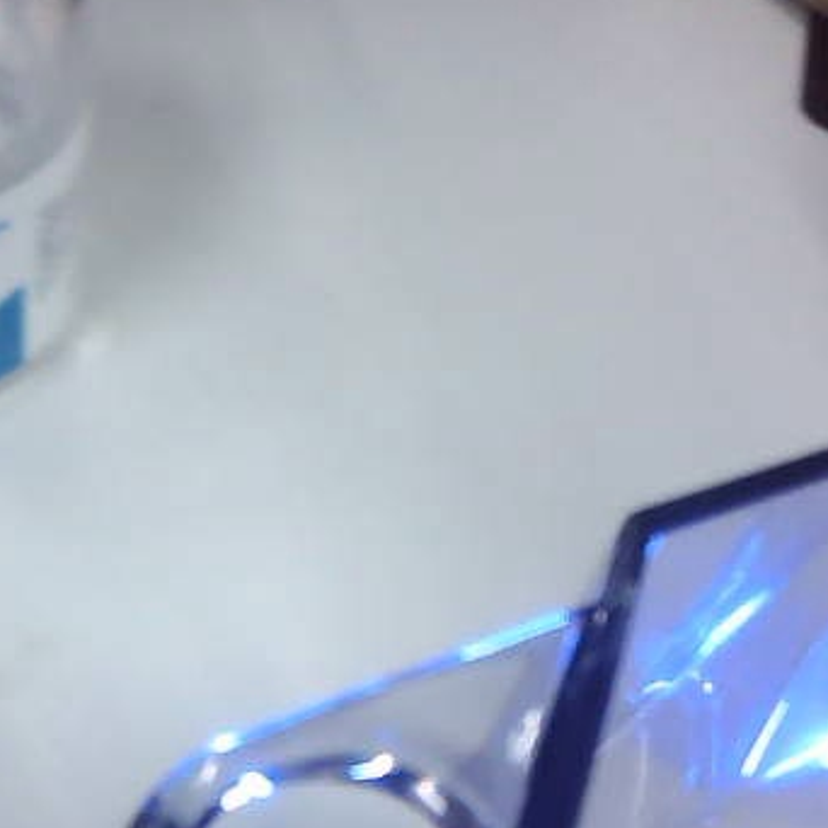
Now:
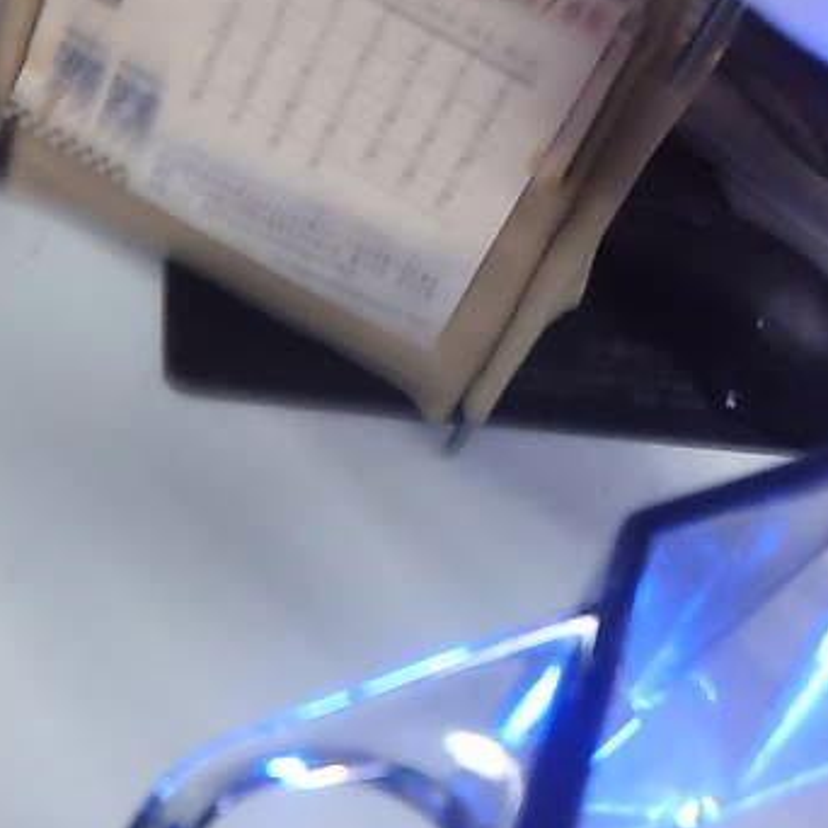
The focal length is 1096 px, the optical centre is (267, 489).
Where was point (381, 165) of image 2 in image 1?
out of view
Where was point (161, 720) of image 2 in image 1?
[779, 378]
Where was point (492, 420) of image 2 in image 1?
out of view
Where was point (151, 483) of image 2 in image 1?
[786, 190]
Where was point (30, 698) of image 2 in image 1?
[664, 325]
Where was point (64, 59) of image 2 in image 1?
out of view
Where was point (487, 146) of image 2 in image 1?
out of view
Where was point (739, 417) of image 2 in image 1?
out of view
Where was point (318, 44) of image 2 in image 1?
out of view
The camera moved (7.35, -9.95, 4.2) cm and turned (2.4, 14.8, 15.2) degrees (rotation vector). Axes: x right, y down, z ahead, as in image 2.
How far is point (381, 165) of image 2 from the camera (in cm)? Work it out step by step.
Same point in image 1: out of view, so can't triangulate
Depth by eye ≈ 32.3 cm
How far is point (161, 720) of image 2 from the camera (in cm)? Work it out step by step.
Same point in image 1: (779, 378)
Lens distortion: small
Corrected for the turn = (779, 378) rotated by (-2.4, -14.8, -15.2) degrees = (430, 346)
Shift in y = 346 − 720 = -374 px
Pixels from centre = 346 − 489 = -143 px
Depth = (focal length × move down − pixels from centre × move ahead) / shift = (1096 × (-9.95) − (-143) × 4.2) / (-374) = (-10905.2 − (-600.6)) / (-374) = -10304.6 / (-374) = 27.6 cm
